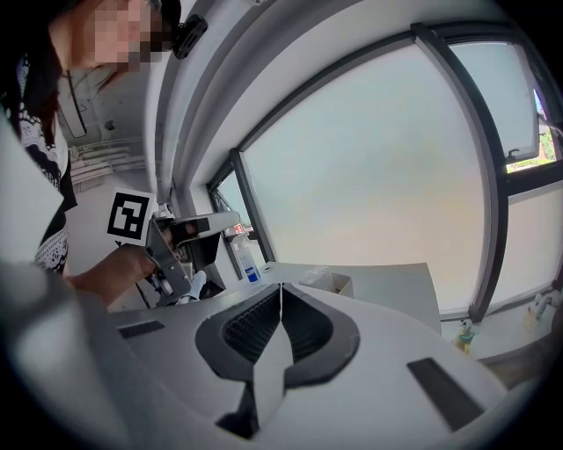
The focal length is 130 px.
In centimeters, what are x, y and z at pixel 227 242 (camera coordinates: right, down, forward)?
(-81.4, 29.6, 185.7)

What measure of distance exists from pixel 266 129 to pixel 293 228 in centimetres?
85.7

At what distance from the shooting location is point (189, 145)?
3.625 feet

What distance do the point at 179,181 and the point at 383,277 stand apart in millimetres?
2578

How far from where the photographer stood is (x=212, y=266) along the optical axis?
182.4cm

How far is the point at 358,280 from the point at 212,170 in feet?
5.630

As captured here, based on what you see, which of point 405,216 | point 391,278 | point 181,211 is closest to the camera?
point 391,278

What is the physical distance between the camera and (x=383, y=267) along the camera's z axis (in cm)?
39.3

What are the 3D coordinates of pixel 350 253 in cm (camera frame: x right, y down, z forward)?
(45.7, 21.3, 82.9)

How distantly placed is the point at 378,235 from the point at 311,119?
2.725 feet

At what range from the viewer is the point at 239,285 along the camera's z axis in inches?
24.38

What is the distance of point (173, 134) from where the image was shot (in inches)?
31.43

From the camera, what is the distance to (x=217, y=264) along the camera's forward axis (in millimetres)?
1713

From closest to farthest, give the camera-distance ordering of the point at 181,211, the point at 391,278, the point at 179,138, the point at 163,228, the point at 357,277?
the point at 163,228
the point at 391,278
the point at 357,277
the point at 179,138
the point at 181,211

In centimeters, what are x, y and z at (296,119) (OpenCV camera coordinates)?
(9.2, -71.3, 79.3)

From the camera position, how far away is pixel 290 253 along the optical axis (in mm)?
1202

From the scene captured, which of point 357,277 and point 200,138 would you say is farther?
point 200,138

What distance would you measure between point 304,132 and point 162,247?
3.155 feet

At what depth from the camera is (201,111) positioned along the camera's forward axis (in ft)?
2.519

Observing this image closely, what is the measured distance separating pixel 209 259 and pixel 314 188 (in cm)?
79.3

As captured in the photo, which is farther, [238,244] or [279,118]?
[279,118]

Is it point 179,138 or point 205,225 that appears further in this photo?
point 179,138

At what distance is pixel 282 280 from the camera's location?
1.818 feet
